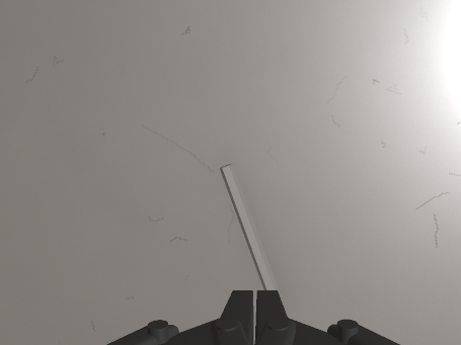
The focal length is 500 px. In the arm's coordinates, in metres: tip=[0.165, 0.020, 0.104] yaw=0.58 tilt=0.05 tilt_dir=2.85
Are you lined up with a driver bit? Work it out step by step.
Driver bit: pixel (248, 228)
Where the gripper would land: (261, 271)
Gap right in the picture: about -0.004 m
Gap up in the picture: about 0.016 m
Picture right, in the arm's axes = (cos(yaw), sin(yaw)) = (cos(0.58), sin(0.58)) = (0.836, 0.548)
Picture up, in the arm's axes = (-sin(yaw), cos(yaw)) = (-0.548, 0.836)
Move = gap right * picture right + gap up * picture up = -0.004 * (0.836, 0.548) + 0.016 * (-0.548, 0.836) = (-0.012, 0.011) m
Target = tip + move = (0.165, 0.020) + (-0.012, 0.011) = (0.153, 0.031) m
Distance to move = sqrt((-0.012)^2 + 0.011^2) = 0.016 m
Lined up (within 0.02 m)? 0.016 < 0.02, so yes
